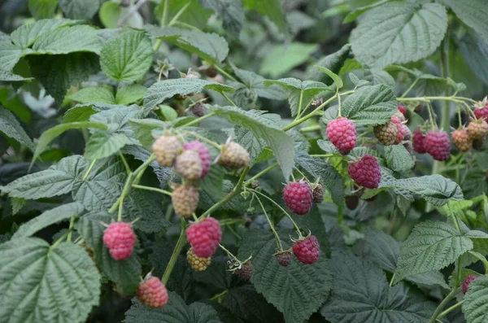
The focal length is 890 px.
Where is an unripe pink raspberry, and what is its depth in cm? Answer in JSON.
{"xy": [204, 237], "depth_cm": 46.4}
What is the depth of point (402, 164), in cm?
60.0
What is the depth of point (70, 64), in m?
0.653
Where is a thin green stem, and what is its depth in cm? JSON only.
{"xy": [175, 253], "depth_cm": 53.4}
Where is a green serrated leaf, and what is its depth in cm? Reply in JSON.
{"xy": [178, 89], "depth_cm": 54.2}
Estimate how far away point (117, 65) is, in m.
0.617
